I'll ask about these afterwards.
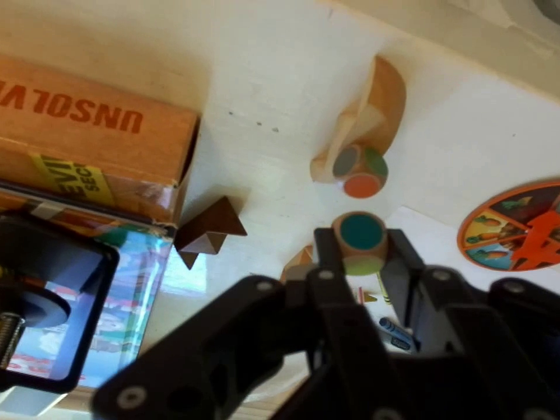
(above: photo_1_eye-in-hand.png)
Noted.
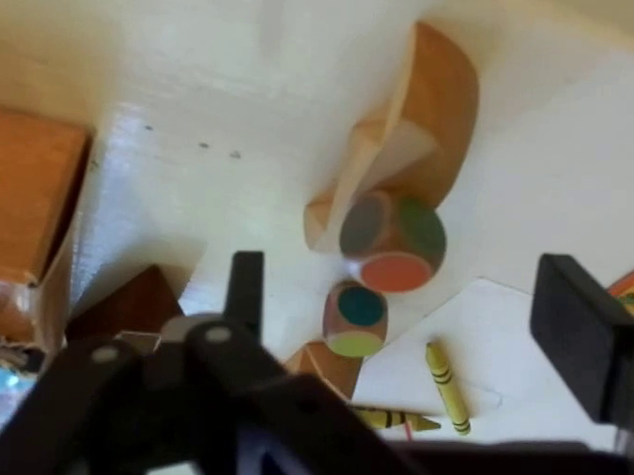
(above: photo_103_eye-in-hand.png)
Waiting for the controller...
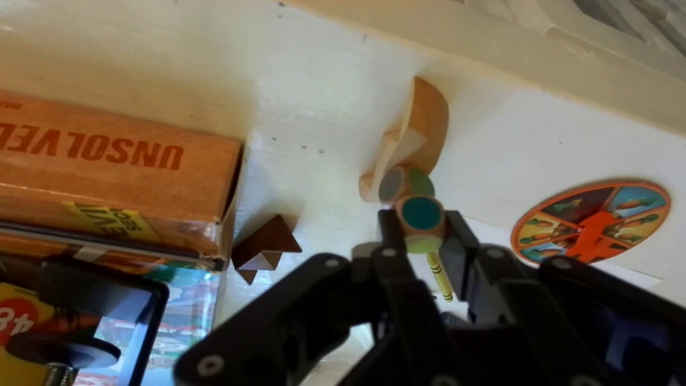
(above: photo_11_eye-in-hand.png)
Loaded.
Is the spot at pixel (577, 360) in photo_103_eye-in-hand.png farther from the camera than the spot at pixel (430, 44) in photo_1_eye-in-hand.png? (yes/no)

no

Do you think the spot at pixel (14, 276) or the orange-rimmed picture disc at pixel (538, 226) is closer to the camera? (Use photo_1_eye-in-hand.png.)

spot at pixel (14, 276)

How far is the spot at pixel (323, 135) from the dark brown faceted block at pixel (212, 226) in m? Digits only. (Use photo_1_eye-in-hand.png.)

0.092

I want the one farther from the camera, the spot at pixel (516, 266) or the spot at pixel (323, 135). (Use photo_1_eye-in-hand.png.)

spot at pixel (516, 266)

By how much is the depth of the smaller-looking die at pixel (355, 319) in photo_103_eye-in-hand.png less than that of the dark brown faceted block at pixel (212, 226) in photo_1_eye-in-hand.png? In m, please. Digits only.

0.048

